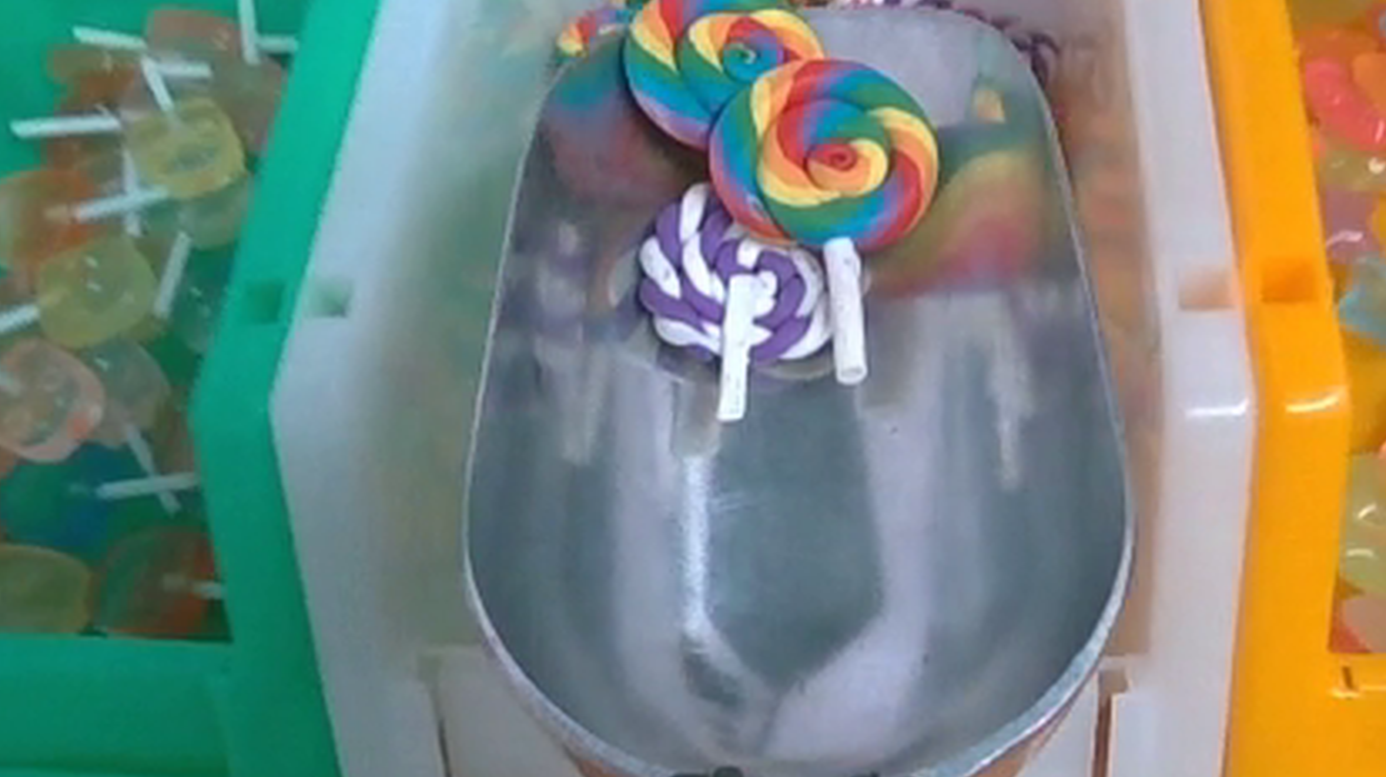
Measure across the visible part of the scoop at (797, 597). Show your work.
Physical span ≈ 5.6 cm
Edges: (473, 597), (1119, 597)
Span in pixels = 1119 − 473 = 646 px
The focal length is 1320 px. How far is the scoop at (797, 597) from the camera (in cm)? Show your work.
Distance = focal length × physical span ÷ span in pixels = 1320 × 5.6 ÷ 646 = 11.4 cm
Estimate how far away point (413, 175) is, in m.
0.18
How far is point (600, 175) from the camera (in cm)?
14.9
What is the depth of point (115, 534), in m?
0.23
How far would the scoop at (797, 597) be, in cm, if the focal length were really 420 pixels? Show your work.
Distance = focal length × physical span ÷ span in pixels = 420 × 5.6 ÷ 646 = 3.6 cm
